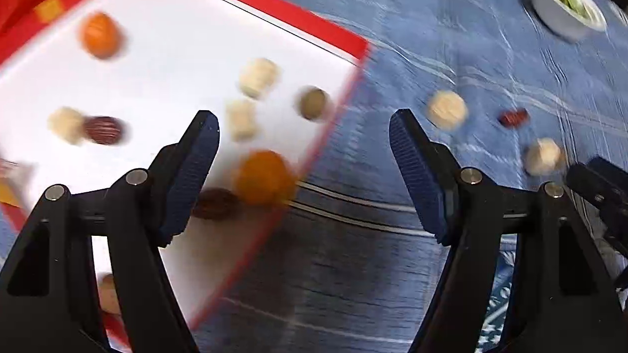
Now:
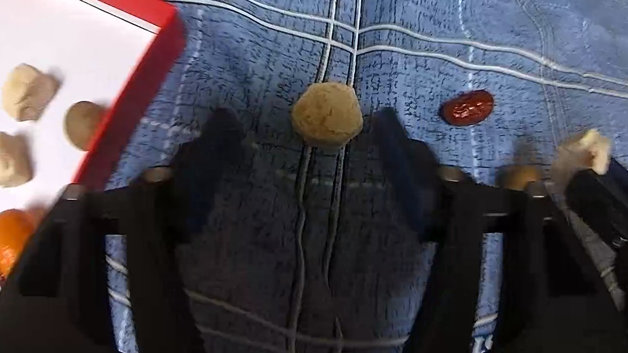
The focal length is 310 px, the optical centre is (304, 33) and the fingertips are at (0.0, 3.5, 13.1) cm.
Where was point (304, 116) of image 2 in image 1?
[437, 107]
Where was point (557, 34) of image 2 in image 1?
[570, 86]
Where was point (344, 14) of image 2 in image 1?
[448, 62]
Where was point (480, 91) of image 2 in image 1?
[521, 109]
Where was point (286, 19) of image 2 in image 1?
[418, 60]
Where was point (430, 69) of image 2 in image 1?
[494, 96]
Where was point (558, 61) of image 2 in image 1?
[568, 101]
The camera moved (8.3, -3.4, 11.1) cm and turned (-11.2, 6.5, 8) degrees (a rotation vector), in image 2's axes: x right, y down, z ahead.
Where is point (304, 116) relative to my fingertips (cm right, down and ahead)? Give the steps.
In image 1: (437, 107)
Lens distortion: too large to triangulate
Depth: about 12.3 cm
Right of the camera = (x - centre x) * depth / focal length = (304 - 304) * 12.3 / 310 = 0.0 cm
Down from the camera = (y - centre y) * depth / focal length = (116 - 33) * 12.3 / 310 = 3.3 cm
Offset = (right, down, depth) - fingertips = (0.0, 3.3, 12.3) - (0.0, 3.5, 13.1) = (0.0, -0.2, -0.8) cm
If I closed now, would that point be between the fingertips? yes
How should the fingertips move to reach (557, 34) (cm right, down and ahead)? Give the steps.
In image 1: (570, 86)
Lens distortion: too large to triangulate
Depth: about 19.0 cm
Right of the camera: about 20.7 cm
Down from the camera: about 0.1 cm
Offset = (right, down, depth) - fingertips = (20.7, 0.1, 19.0) - (0.0, 3.5, 13.1) = (20.7, -3.4, 5.9) cm
If I closed now, would that point be between the fingertips? no
